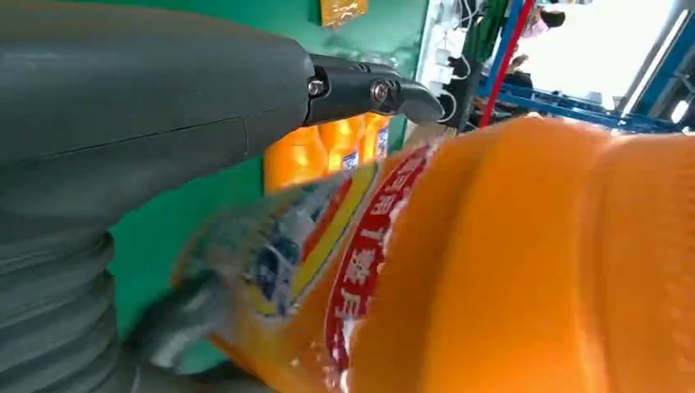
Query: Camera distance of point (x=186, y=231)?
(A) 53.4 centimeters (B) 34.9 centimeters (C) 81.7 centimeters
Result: (B)
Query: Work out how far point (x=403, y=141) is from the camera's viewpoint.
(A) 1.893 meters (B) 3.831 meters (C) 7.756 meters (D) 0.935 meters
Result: (D)
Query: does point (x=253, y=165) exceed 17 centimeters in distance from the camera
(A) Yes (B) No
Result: (A)
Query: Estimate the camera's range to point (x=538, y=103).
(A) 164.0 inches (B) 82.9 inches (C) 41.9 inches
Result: (B)
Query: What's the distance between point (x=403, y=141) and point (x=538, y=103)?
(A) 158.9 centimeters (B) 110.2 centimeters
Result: (A)
